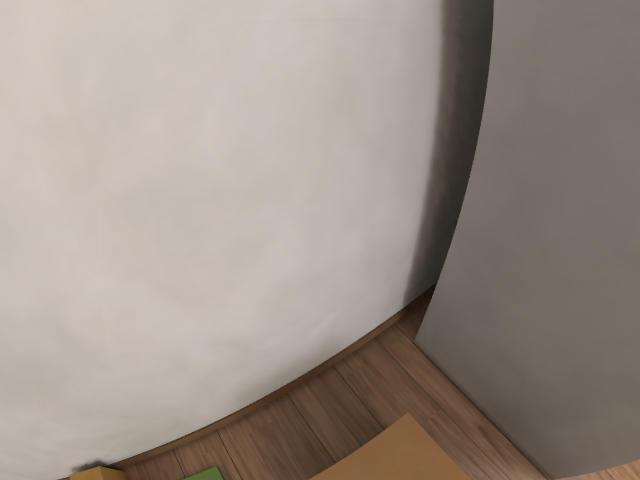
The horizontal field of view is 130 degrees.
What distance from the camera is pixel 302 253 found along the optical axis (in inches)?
30.21

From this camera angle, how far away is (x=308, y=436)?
1105 millimetres

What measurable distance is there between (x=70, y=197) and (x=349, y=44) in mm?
605

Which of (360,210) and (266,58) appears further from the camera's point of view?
(360,210)

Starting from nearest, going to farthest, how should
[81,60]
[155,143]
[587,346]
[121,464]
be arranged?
[81,60] → [155,143] → [587,346] → [121,464]

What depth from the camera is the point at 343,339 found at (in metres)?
1.27

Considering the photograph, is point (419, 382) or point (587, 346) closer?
point (587, 346)

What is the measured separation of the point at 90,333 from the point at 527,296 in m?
1.20

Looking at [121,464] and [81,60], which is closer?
[81,60]

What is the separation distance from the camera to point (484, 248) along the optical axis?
2.558ft

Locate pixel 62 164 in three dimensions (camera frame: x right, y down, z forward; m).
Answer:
(-0.420, -0.123, 0.314)

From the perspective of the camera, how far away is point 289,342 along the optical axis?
100.6 centimetres

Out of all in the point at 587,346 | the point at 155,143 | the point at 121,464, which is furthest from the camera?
the point at 121,464

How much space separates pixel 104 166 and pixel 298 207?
17.09 inches

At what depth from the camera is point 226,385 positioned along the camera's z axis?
0.95 metres

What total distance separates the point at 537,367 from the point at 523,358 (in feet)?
0.22

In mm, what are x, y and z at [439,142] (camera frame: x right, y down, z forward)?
(394, -321, 838)

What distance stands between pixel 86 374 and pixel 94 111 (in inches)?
27.32

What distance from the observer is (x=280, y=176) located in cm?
58.9

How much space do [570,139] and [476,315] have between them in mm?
712

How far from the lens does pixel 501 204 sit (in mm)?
663

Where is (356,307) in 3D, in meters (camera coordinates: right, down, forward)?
(0.151, 0.280, 1.145)

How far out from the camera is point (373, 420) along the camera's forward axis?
44.77 inches
